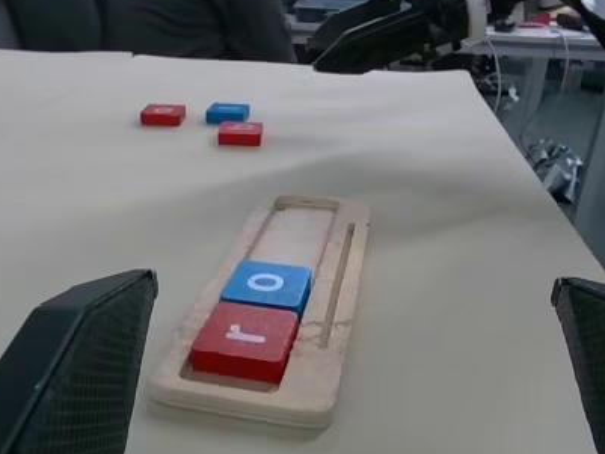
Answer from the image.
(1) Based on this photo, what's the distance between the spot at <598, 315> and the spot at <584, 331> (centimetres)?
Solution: 0.6cm.
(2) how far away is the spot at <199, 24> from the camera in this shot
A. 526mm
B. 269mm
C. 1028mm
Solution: C
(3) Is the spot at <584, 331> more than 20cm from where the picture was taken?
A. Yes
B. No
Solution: B
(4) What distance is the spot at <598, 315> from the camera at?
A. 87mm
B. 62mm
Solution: A
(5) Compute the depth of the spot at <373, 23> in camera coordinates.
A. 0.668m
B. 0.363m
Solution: B
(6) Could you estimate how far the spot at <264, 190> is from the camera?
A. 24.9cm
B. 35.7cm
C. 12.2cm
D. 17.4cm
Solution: B
